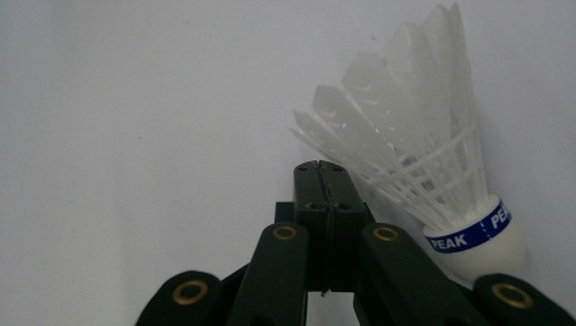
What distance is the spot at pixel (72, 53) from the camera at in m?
0.176 metres or so.
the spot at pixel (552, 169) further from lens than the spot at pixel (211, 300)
Yes
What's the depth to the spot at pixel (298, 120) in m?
Roughly 0.132 metres.
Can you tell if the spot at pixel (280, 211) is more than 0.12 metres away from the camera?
No
